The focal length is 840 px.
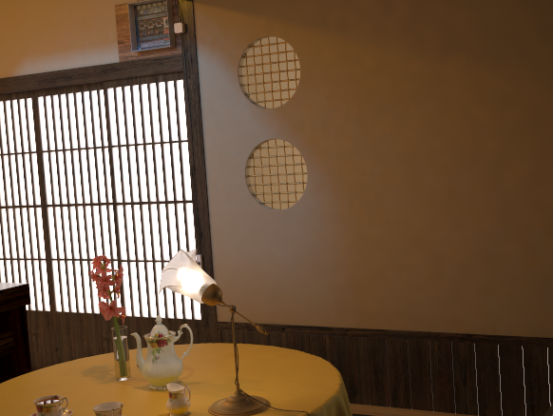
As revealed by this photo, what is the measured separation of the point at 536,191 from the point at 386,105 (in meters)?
0.93

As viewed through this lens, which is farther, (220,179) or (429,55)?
(220,179)

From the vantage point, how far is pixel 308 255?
16.1 ft

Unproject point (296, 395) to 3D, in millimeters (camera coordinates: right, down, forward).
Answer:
(67, 611, 2760)

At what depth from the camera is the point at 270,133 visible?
195 inches

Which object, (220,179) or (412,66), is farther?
(220,179)

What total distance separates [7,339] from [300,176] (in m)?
3.18

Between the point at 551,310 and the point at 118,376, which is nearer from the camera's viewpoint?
the point at 118,376

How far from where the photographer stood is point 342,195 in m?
4.76

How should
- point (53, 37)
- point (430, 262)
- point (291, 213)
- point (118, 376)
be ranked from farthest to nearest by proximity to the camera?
point (53, 37), point (291, 213), point (430, 262), point (118, 376)

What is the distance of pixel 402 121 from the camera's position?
454 centimetres

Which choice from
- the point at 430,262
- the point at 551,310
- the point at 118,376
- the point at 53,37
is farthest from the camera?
the point at 53,37

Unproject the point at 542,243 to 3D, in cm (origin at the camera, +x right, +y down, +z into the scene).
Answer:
(134, 18, 423)

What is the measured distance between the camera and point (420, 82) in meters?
4.46

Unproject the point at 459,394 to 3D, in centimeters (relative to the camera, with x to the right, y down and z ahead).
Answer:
(98, 100, 453)

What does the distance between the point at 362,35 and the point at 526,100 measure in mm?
971

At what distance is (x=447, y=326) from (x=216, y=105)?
1.89m

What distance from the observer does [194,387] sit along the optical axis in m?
2.94

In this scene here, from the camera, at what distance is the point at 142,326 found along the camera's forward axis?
5.59m

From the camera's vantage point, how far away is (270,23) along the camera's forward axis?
488 cm

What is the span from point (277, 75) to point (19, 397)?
3.72 meters

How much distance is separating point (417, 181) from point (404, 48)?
717mm

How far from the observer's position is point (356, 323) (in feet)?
15.7
